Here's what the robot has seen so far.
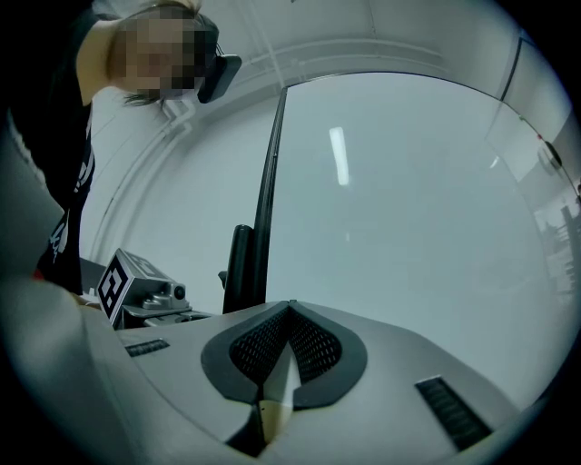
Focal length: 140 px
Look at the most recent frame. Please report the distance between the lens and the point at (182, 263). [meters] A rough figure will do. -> 0.64 meters
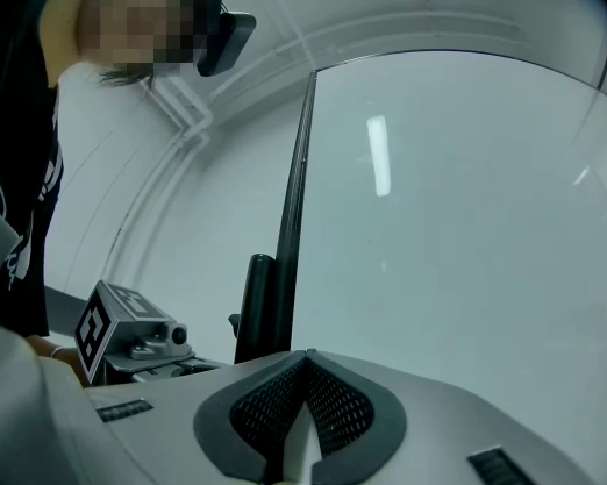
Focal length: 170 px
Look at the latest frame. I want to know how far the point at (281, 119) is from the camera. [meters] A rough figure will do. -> 1.45 meters
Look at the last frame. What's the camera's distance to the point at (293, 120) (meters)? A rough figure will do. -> 1.35 meters
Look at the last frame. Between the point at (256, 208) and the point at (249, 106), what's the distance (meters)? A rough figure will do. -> 1.47 meters
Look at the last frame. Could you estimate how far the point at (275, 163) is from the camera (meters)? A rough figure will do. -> 1.10 meters
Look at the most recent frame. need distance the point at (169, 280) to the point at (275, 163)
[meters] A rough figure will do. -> 1.05 meters
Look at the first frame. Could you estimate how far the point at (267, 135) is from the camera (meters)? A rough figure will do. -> 0.91 meters
